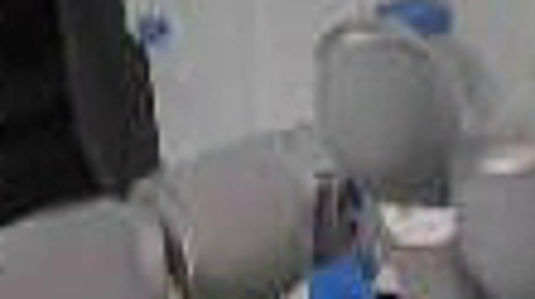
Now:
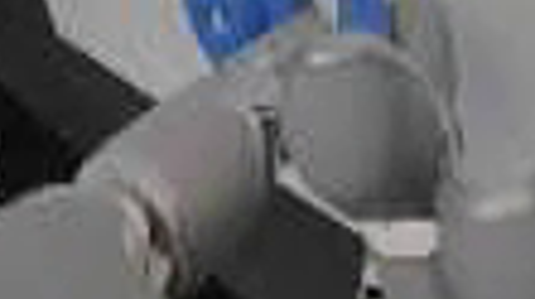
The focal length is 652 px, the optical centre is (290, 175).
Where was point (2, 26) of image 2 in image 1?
[110, 144]
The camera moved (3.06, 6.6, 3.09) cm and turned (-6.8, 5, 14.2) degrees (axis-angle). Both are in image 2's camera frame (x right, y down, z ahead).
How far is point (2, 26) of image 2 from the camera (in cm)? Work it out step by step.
In image 1: (110, 144)
Lens distortion: too large to triangulate
Depth by eye ≈ 56.7 cm
